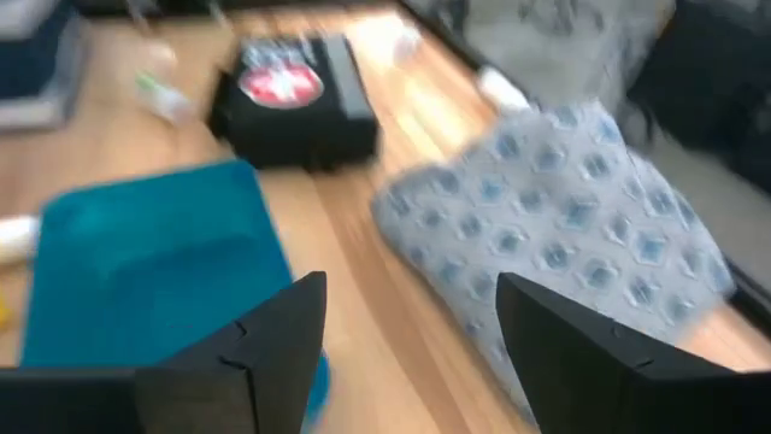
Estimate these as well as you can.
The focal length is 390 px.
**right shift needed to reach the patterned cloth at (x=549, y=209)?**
Yes.

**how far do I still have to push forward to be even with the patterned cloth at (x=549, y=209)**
13.2 centimeters along the approach axis.

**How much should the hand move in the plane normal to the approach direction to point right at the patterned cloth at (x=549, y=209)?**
It's 9.3 centimeters right and 2.3 centimeters down in the gripper's frame.

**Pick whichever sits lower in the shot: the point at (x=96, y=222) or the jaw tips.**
In the shot, the jaw tips appear lower than the point at (x=96, y=222).

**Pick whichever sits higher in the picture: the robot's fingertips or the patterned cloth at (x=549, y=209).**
The patterned cloth at (x=549, y=209) is higher in the picture.

